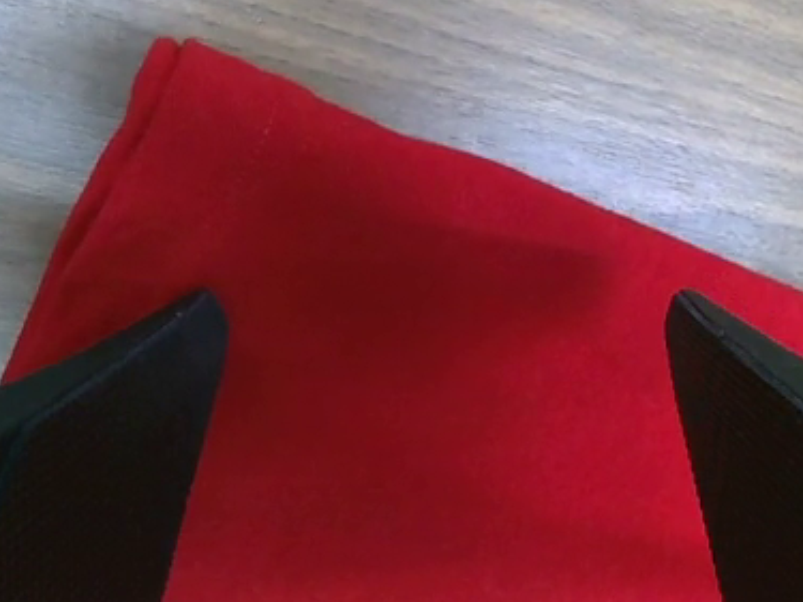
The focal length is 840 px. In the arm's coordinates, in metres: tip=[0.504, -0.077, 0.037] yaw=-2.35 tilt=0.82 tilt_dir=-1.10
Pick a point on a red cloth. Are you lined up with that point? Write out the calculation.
Red cloth: pixel (442, 508)
Spot straight below the gripper: (416, 291)
Offset right in the image ≈ 0.005 m
Offset up in the image ≈ -0.046 m
Image right, in the arm's axes = (cos(yaw), sin(yaw)) = (cos(-2.35), sin(-2.35)) = (-0.703, -0.711)
Image up, in the arm's axes = (-sin(yaw), cos(yaw)) = (0.711, -0.703)
Move = offset right × image right + offset up × image up = 0.005 × (-0.703, -0.711) + (-0.046) × (0.711, -0.703) = (-0.036, 0.029) m
New position = tip + move = (0.504, -0.077) + (-0.036, 0.029) = (0.468, -0.048) m
Length of the move = √((-0.036)² + 0.029²) = 0.046 m
Lined up (within 0.02 m)? 0.046 ≥ 0.02, so no
